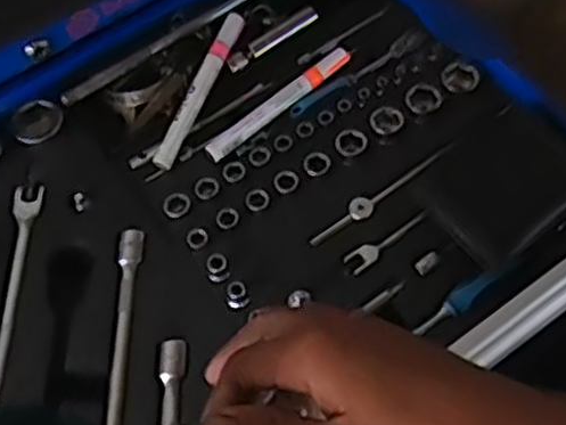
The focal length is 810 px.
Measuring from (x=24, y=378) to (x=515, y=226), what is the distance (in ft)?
1.174

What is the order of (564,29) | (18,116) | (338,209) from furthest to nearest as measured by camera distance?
(564,29) → (18,116) → (338,209)

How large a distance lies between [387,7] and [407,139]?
0.133 m

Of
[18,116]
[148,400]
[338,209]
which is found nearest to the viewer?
[148,400]

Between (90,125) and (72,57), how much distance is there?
0.068 metres

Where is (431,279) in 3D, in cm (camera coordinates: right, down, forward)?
(10.5, 4.8, 57.1)

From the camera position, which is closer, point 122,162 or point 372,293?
point 372,293

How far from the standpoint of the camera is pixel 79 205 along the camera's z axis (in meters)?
0.630

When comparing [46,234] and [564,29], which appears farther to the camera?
[564,29]

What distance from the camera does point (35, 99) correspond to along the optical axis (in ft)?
2.231

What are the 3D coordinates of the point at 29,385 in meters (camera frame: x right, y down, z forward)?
(-0.174, 0.119, 0.565)

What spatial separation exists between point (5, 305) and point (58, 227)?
0.231 feet

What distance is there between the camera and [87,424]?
0.544m

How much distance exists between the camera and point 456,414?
1.059 feet

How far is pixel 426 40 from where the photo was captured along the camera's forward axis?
0.678 m

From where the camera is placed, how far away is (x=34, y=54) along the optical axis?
0.639 metres

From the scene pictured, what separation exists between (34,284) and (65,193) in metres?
0.078

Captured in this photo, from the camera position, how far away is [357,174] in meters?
0.621

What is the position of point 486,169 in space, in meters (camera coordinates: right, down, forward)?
(0.153, -0.032, 0.601)

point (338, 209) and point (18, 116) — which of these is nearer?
point (338, 209)

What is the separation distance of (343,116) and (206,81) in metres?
0.115

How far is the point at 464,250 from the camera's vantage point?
567 millimetres

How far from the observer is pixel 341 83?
662 millimetres
